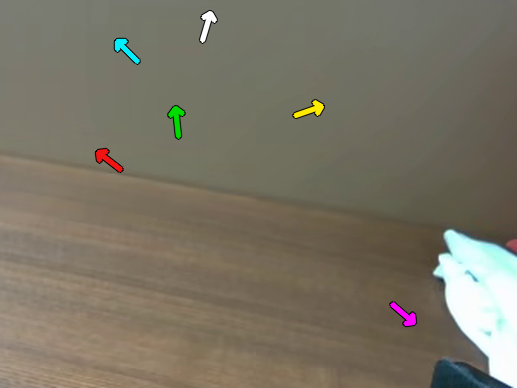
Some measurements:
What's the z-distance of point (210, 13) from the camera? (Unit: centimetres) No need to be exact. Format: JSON {"value_cm": 54}
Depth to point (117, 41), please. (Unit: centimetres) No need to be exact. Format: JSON {"value_cm": 55}
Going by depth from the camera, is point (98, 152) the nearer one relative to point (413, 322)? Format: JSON {"value": false}
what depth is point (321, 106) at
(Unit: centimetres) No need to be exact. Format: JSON {"value_cm": 58}
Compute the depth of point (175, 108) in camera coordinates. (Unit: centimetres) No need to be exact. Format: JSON {"value_cm": 59}
